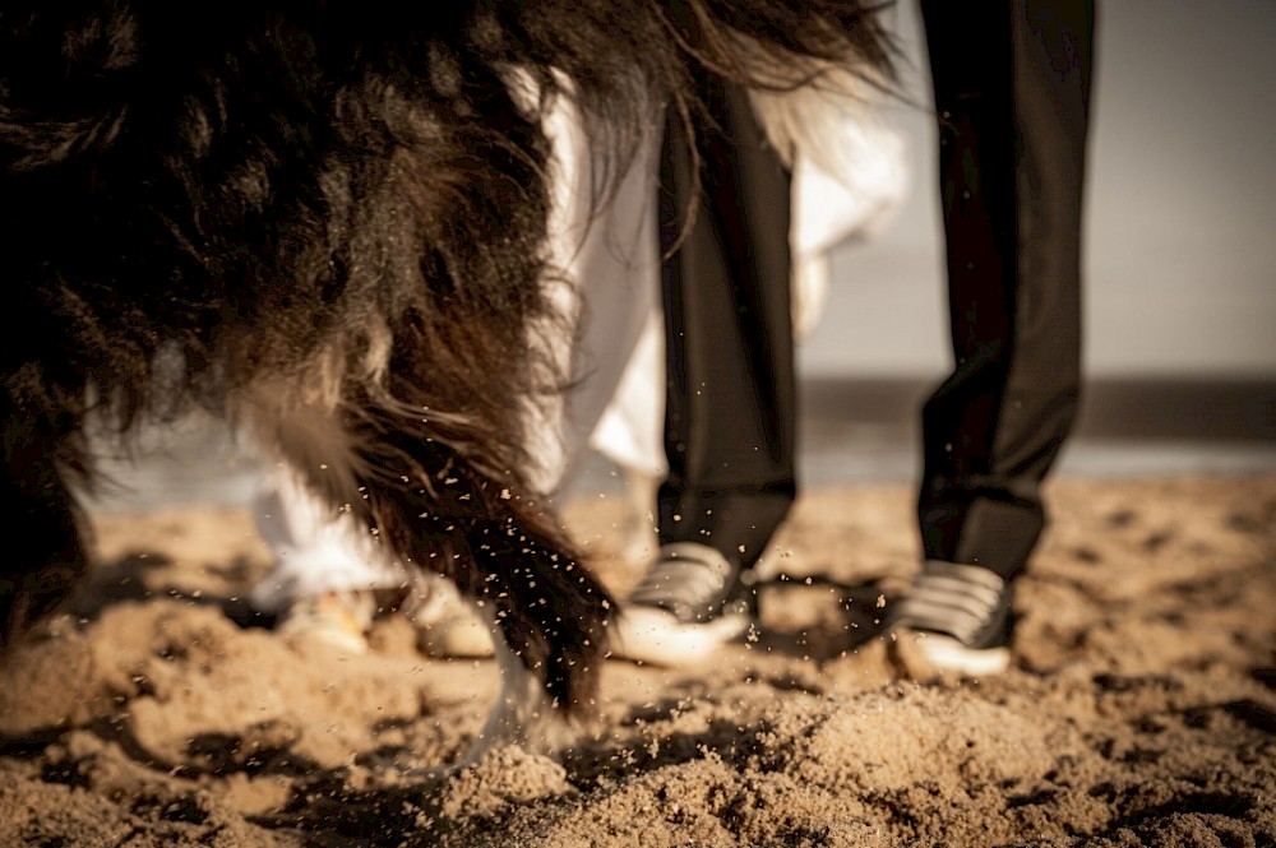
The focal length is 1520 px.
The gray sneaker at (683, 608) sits 1.7 m from the camera.
